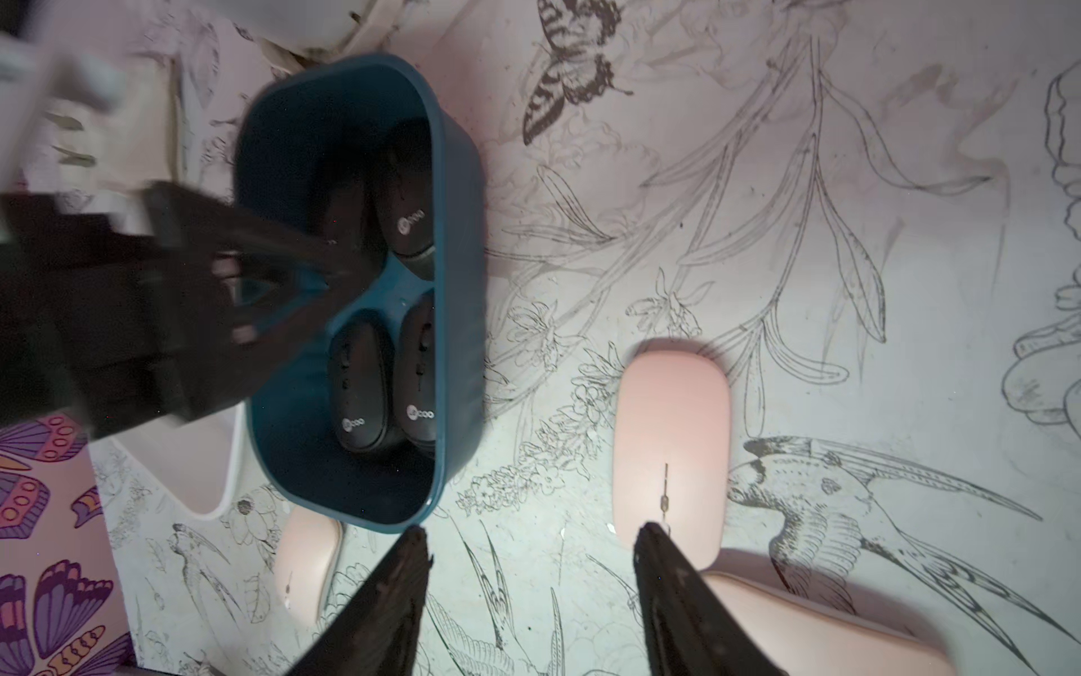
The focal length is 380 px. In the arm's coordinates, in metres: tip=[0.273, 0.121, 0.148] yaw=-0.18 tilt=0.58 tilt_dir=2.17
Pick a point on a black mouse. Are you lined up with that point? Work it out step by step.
Black mouse: pixel (403, 170)
Where the gripper would land: (626, 421)
Offset right in the image ≈ -0.137 m
Offset up in the image ≈ 0.135 m
Image right, in the arm's axes = (cos(yaw), sin(yaw)) = (cos(-0.18), sin(-0.18)) = (0.984, -0.179)
Image up, in the arm's axes = (-sin(yaw), cos(yaw)) = (0.179, 0.984)
Move = offset right × image right + offset up × image up = -0.137 × (0.984, -0.179) + 0.135 × (0.179, 0.984) = (-0.111, 0.157) m
New position = tip + move = (0.273, 0.121) + (-0.111, 0.157) = (0.162, 0.278) m
Distance to move = √((-0.111)² + 0.157²) = 0.192 m
Lined up (within 0.02 m)? 0.192 ≥ 0.02, so no
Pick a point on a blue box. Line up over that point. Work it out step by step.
Blue box: pixel (339, 104)
Where the gripper would land: (626, 421)
Offset right in the image ≈ -0.177 m
Offset up in the image ≈ 0.174 m
Image right, in the arm's axes = (cos(yaw), sin(yaw)) = (cos(-0.18), sin(-0.18)) = (0.984, -0.179)
Image up, in the arm's axes = (-sin(yaw), cos(yaw)) = (0.179, 0.984)
Move = offset right × image right + offset up × image up = -0.177 × (0.984, -0.179) + 0.174 × (0.179, 0.984) = (-0.143, 0.203) m
New position = tip + move = (0.273, 0.121) + (-0.143, 0.203) = (0.130, 0.324) m
Distance to move = √((-0.143)² + 0.203²) = 0.248 m
Lined up before the move (within 0.02 m)? 0.248 ≥ 0.02, so no
